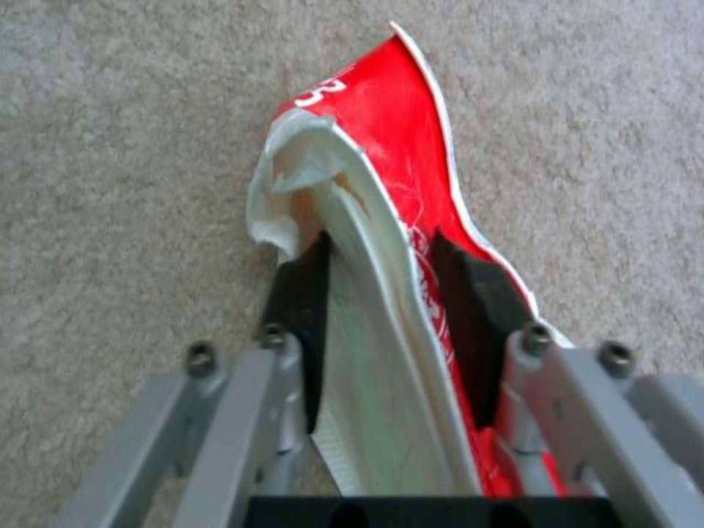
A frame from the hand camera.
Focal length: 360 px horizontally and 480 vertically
What depth would a depth sensor at the camera report for the surface at <439, 251>? Reply in plain English.
The camera depth at the surface at <439, 251> is 121 millimeters.
What depth would a depth sensor at the camera report for the surface at <571, 50>? Reply in plain English.
The camera depth at the surface at <571, 50> is 177 millimeters.
What depth would a depth sensor at the camera report for the surface at <592, 54>? Reply in plain English.
The camera depth at the surface at <592, 54> is 180 millimeters.
What depth would a depth sensor at the camera report for the surface at <578, 71>? Reply in plain English.
The camera depth at the surface at <578, 71> is 178 millimeters.
What depth would a depth sensor at the camera report for the surface at <570, 60>? Reply in plain English.
The camera depth at the surface at <570, 60> is 177 millimeters.
How far do you reckon the surface at <439, 251> is from the surface at <592, 54>? Reply in plain English.
The distance from the surface at <439, 251> to the surface at <592, 54> is 133 millimeters.
